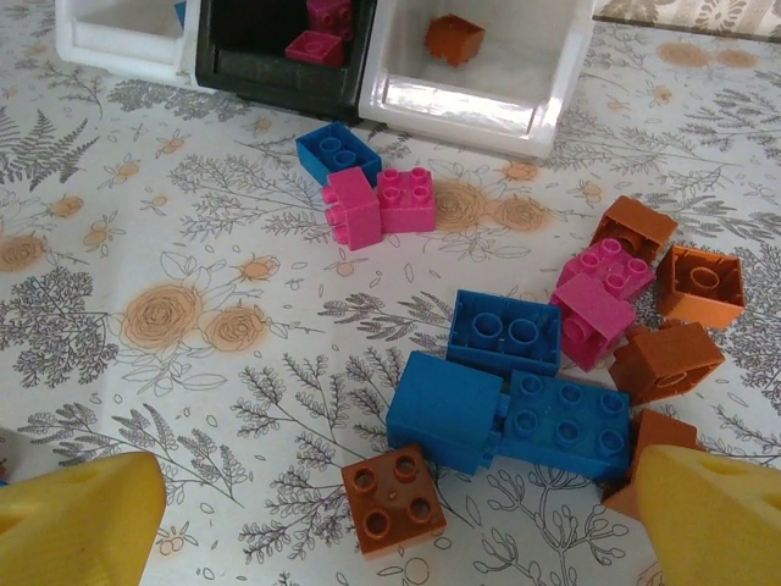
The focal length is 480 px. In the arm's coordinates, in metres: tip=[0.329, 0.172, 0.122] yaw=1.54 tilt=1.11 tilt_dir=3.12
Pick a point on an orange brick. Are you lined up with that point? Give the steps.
Orange brick: at (393, 498)
Spot straight below the gripper: (406, 564)
Gap right in the picture ≈ -0.004 m
Gap up in the picture ≈ 0.018 m
Picture right, in the arm's axes = (cos(yaw), sin(yaw)) = (cos(1.54), sin(1.54)) = (0.031, 1.000)
Picture up, in the arm's axes = (-sin(yaw), cos(yaw)) = (-1.000, 0.031)
Move = gap right × picture right + gap up × picture up = -0.004 × (0.031, 1.000) + 0.018 × (-1.000, 0.031) = (-0.018, -0.003) m
Target = tip + move = (0.329, 0.172) + (-0.018, -0.003) = (0.311, 0.169) m
Length of the move = √((-0.018)² + (-0.003)²) = 0.018 m
Lined up (within 0.02 m)? 0.018 < 0.02, so yes
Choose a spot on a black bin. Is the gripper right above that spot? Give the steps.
Black bin: at (275, 89)
Spot straight below the gripper: (406, 564)
Gap right in the picture ≈ -0.077 m
Gap up in the picture ≈ 0.271 m
Picture right, in the arm's axes = (cos(yaw), sin(yaw)) = (cos(1.54), sin(1.54)) = (0.031, 1.000)
Picture up, in the arm's axes = (-sin(yaw), cos(yaw)) = (-1.000, 0.031)
Move = gap right × picture right + gap up × picture up = -0.077 × (0.031, 1.000) + 0.271 × (-1.000, 0.031) = (-0.273, -0.069) m
Target = tip + move = (0.329, 0.172) + (-0.273, -0.069) = (0.056, 0.103) m
Length of the move = √((-0.273)² + (-0.069)²) = 0.282 m
Lined up (within 0.02 m)? 0.282 ≥ 0.02, so no
